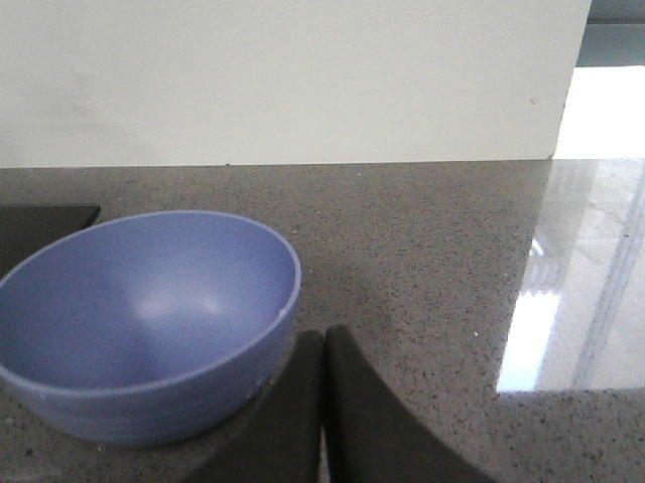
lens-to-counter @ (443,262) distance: 0.391 m.
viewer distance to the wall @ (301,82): 0.514 m.
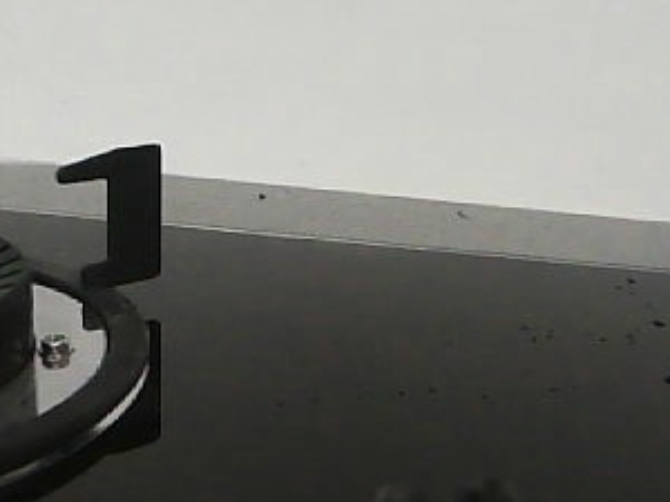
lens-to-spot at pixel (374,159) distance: 0.576 m.
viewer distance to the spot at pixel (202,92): 0.574 m.
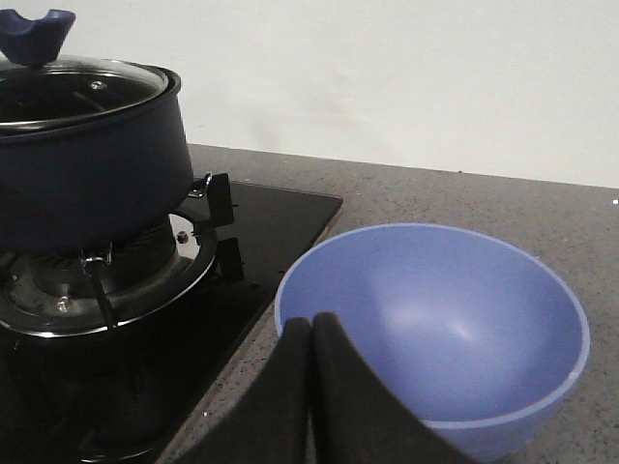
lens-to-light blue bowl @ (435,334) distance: 0.299 m.
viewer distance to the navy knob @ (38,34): 0.300 m.
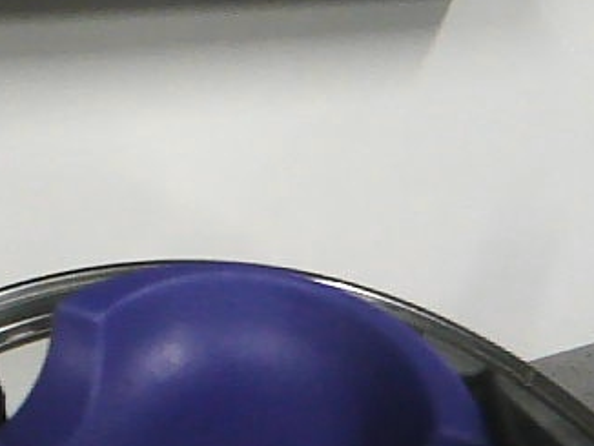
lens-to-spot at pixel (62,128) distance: 0.422 m.
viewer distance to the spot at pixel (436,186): 0.563 m.
